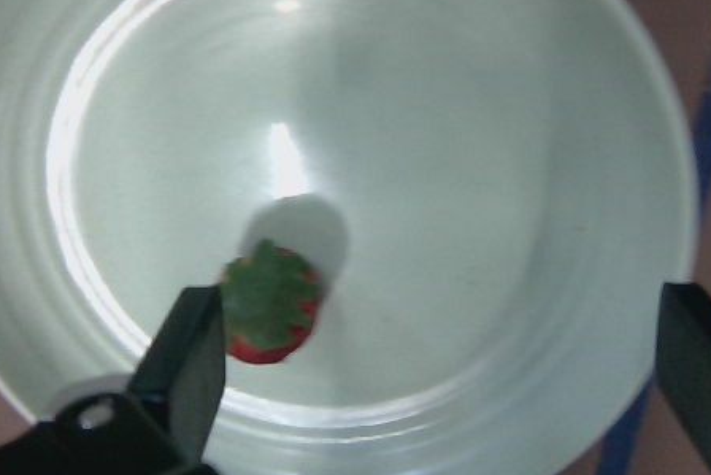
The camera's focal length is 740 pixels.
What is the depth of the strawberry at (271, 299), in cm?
20.8
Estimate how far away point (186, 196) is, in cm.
20.2
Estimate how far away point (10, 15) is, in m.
0.180
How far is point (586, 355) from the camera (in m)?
0.217
